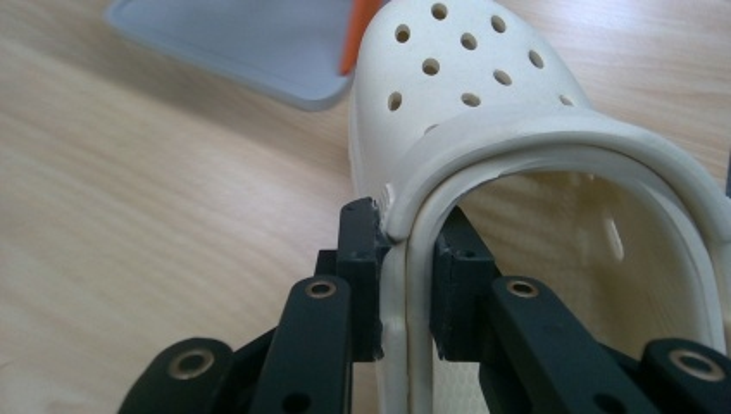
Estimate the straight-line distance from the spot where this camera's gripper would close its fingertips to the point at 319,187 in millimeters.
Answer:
141

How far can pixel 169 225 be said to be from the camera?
24.4cm

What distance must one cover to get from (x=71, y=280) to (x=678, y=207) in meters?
0.300

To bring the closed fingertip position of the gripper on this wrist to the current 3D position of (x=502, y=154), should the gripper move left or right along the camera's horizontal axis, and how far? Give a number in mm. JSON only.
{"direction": "right", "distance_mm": 22}

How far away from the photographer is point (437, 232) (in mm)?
88

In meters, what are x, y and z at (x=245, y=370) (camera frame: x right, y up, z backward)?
(-0.020, -0.028, -0.063)

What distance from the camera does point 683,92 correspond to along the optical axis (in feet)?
0.838

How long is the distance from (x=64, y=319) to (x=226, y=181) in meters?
0.125

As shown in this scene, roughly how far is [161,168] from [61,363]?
5.14 inches

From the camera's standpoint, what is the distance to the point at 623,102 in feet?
0.840

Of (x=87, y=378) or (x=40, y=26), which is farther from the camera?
(x=40, y=26)

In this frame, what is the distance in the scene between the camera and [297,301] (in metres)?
0.068

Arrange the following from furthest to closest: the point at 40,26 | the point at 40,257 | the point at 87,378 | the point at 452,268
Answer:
the point at 40,26, the point at 40,257, the point at 87,378, the point at 452,268

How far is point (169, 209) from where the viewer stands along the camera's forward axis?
24.9 cm

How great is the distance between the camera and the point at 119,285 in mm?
229

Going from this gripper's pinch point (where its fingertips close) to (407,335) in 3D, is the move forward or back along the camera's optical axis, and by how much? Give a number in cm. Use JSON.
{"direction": "back", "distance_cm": 2.1}

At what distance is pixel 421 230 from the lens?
8.7 cm

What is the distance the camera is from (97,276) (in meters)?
0.233

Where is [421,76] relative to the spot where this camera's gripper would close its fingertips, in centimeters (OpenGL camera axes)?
(1.3, 5.7, -3.2)

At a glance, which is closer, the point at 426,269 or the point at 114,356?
the point at 426,269

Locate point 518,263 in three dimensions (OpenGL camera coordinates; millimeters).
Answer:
(76, -28, -187)

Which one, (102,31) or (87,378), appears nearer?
(87,378)

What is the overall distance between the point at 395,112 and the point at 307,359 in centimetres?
9.9

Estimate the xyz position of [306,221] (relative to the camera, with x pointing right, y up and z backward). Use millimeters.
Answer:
(-37, -10, -237)

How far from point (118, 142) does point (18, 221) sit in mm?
82

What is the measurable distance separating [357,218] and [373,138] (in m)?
0.054

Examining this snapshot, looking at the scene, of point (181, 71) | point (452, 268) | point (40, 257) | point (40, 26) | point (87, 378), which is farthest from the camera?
point (40, 26)
